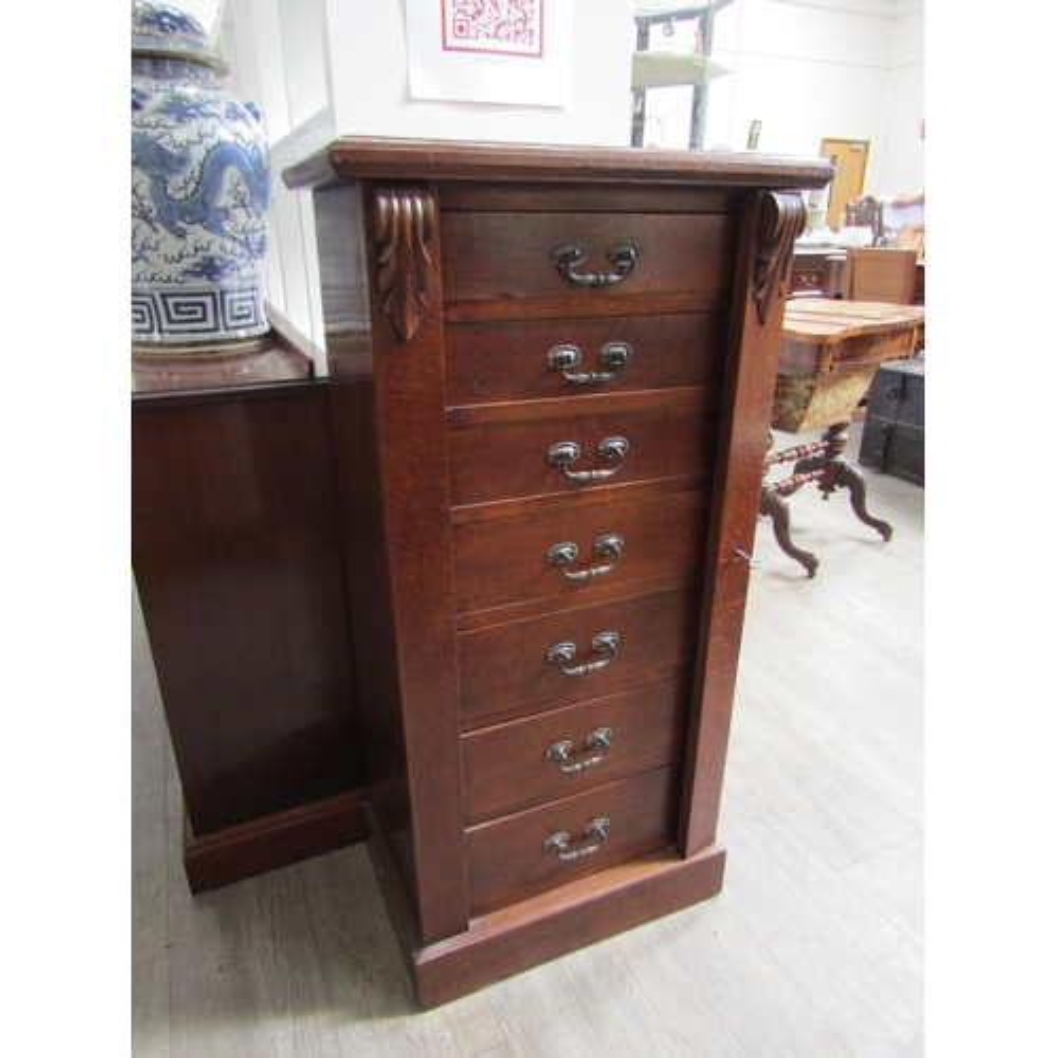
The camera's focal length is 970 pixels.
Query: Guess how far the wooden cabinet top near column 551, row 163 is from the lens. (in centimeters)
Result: Roughly 113.1cm
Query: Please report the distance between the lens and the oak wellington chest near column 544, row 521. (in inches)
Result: Roughly 52.6in
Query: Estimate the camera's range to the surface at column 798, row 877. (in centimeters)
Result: Roughly 177.9cm
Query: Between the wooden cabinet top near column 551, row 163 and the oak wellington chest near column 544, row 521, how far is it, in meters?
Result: Roughly 0.463m
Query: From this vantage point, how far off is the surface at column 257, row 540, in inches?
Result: Roughly 61.9in
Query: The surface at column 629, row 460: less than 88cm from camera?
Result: No
